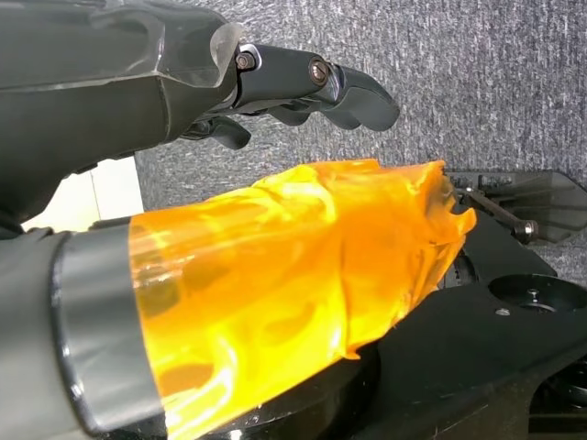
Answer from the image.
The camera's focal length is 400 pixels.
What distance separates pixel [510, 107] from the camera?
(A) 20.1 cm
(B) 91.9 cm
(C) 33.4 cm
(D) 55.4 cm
D

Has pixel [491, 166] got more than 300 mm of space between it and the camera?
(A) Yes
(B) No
A

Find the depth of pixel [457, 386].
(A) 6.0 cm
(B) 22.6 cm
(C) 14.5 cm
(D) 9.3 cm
C

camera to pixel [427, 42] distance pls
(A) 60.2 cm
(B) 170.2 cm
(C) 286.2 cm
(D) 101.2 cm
A

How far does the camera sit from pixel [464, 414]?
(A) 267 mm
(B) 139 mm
B

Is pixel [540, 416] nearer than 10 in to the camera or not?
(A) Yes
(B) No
A

